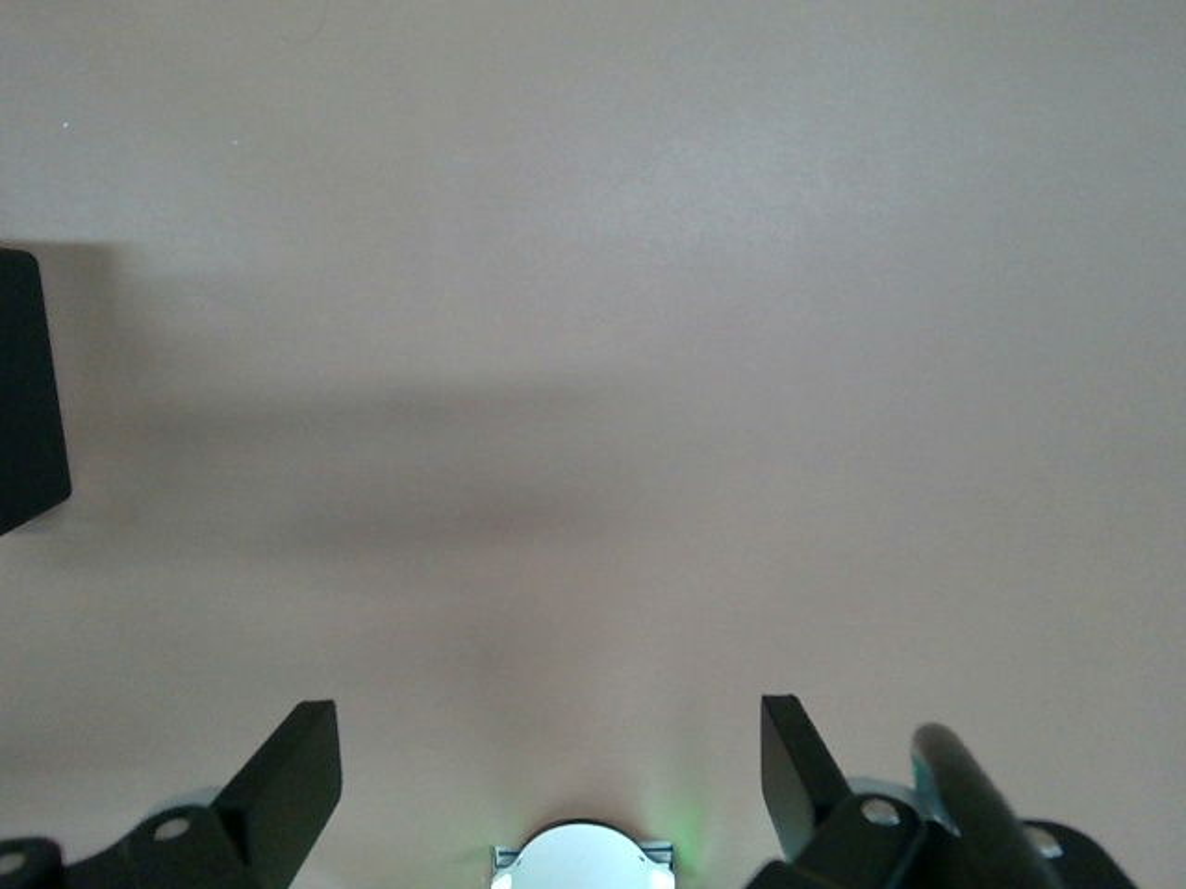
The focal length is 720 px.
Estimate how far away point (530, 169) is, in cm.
58.0
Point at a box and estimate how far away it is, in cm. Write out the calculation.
Location: (26, 399)
Edges: (36, 258), (36, 517)
Size in the image = 517 - 258 = 259 px
True size ≈ 21.8 cm
Depth = focal length · true size / size in the image = 720 · 21.8 / 259 = 60.6 cm
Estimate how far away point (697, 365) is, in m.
0.615
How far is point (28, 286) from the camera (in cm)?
58.3
